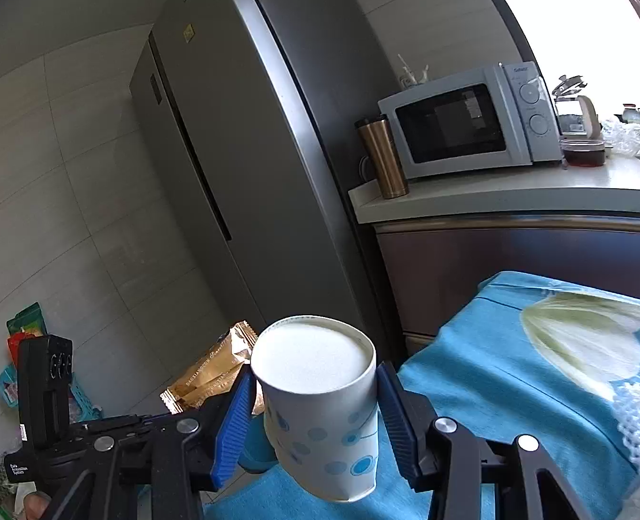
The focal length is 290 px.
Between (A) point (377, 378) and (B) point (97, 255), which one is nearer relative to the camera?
(A) point (377, 378)

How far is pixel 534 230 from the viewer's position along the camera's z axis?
423mm

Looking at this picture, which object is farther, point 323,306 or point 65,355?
point 323,306

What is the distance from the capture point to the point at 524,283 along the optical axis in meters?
0.302

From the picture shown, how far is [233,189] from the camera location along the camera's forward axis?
83.1cm

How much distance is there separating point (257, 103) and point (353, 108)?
273 mm

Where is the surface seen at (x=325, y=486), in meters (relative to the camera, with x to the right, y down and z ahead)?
(0.003, 0.100, 0.102)

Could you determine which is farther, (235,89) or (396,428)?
(235,89)

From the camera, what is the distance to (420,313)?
0.700 meters

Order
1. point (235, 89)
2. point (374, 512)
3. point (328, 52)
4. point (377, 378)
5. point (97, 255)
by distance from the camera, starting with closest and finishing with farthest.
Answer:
1. point (377, 378)
2. point (374, 512)
3. point (235, 89)
4. point (328, 52)
5. point (97, 255)

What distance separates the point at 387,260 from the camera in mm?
700

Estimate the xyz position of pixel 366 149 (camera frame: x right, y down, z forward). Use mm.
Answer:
(108, -261, 646)

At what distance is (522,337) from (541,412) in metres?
0.094

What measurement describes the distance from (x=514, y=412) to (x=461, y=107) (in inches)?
25.64

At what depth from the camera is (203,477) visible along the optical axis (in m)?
0.053

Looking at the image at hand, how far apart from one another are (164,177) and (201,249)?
0.377m

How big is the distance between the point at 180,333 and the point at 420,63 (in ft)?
4.786

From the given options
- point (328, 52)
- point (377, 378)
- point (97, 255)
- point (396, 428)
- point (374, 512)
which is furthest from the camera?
point (97, 255)

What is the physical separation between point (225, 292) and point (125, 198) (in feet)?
2.081

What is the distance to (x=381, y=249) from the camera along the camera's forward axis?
0.699m

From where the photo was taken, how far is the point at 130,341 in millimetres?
1035

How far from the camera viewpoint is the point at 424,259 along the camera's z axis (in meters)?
0.623

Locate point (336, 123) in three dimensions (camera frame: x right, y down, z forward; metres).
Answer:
(0.044, -0.349, 0.687)
